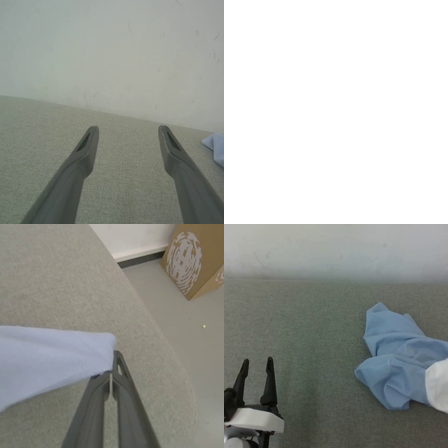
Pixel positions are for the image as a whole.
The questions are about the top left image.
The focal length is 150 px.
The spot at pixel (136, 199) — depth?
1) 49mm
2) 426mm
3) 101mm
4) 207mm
4) 207mm
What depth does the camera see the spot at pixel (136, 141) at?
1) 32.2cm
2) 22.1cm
1) 32.2cm
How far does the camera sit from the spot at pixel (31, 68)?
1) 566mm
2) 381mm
1) 566mm
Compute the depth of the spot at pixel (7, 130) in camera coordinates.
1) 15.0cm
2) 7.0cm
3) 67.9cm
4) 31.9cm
4) 31.9cm
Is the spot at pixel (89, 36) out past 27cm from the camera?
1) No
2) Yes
2) Yes
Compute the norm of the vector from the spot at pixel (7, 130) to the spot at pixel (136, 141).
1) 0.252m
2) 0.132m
1) 0.252m
